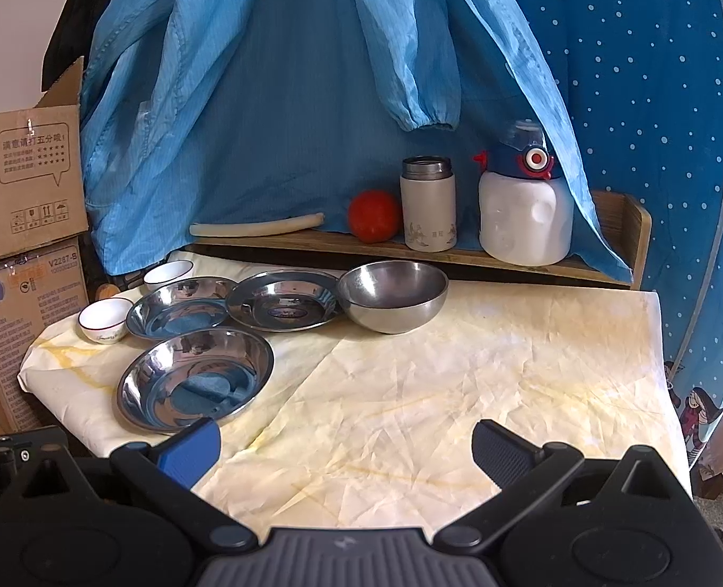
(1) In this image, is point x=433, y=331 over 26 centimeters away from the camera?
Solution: yep
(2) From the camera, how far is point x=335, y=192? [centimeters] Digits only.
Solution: 55.9
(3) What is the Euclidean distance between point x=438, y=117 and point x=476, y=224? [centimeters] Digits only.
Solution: 14.1
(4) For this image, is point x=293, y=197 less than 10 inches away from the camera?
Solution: nope
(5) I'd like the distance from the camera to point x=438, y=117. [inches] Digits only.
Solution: 15.2
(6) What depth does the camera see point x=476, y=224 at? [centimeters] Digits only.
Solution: 46.2
